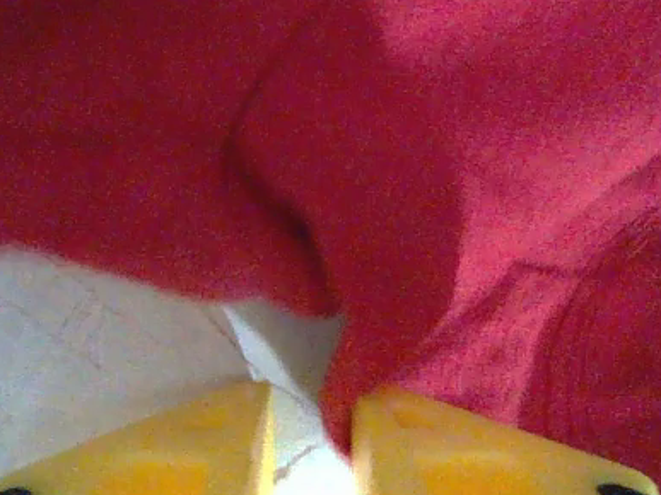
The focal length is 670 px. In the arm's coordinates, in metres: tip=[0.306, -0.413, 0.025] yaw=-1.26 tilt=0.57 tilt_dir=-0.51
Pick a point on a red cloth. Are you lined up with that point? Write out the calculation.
Red cloth: pixel (410, 43)
Going straight down, the gripper lands at: (307, 412)
Error right in the image ≈ 0.009 m
Error up in the image ≈ 0.051 m
Image right, in the arm's axes = (cos(yaw), sin(yaw)) = (cos(-1.26), sin(-1.26)) = (0.306, -0.952)
Image up, in the arm's axes = (-sin(yaw), cos(yaw)) = (0.952, 0.306)
Move = error right * image right + error up * image up = 0.009 * (0.306, -0.952) + 0.051 * (0.952, 0.306) = (0.051, 0.007) m
Goal = tip + move = (0.306, -0.413) + (0.051, 0.007) = (0.357, -0.406) m
Distance to move = sqrt(0.051^2 + 0.007^2) = 0.051 m
Lined up (within 0.02 m)? 0.051 >= 0.02, so no
